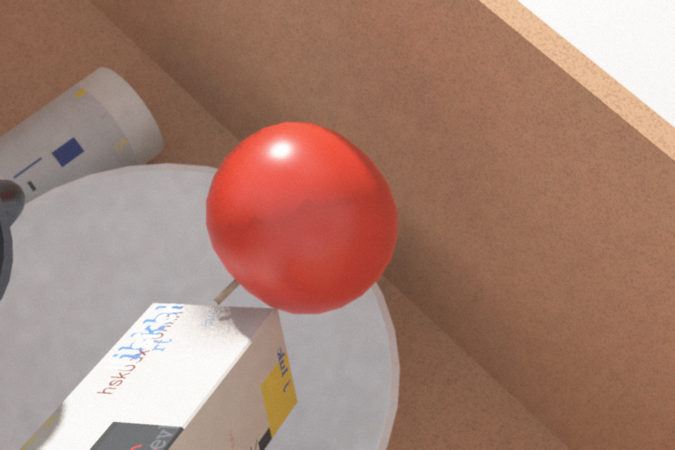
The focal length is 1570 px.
> Give the depth of the point at (x=256, y=406) relative to the camera. (in centimetres) Tell me briefly.
About 52 cm from the camera.
> Would you say the point at (x=429, y=35) or the point at (x=399, y=396) is farther from the camera? Answer in a sentence.
That would be the point at (x=399, y=396).
> Check which of the point at (x=243, y=423) and the point at (x=181, y=224) is farther from the camera. Answer in a sentence.
The point at (x=181, y=224) is the farther one.
